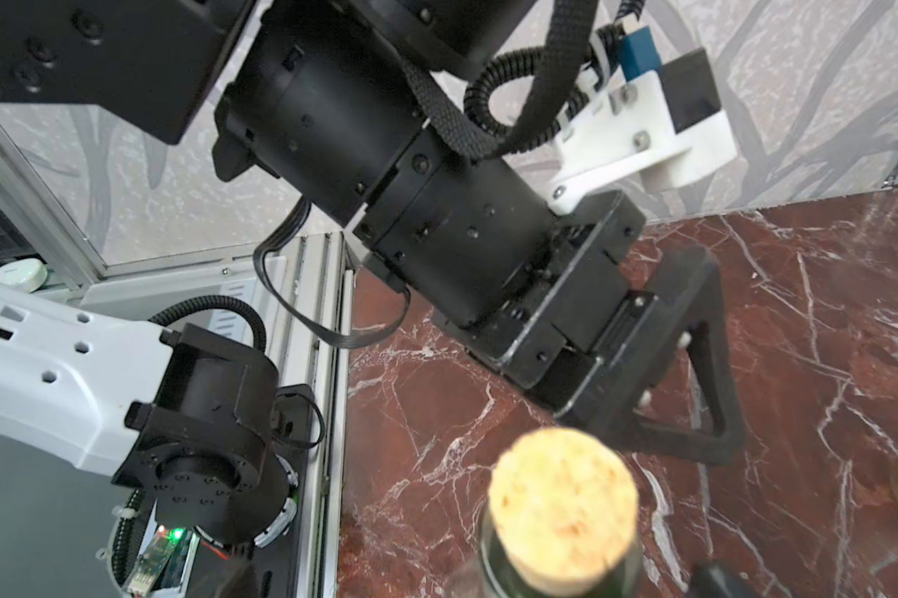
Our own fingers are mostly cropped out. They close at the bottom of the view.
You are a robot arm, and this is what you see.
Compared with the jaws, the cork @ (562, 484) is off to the right.
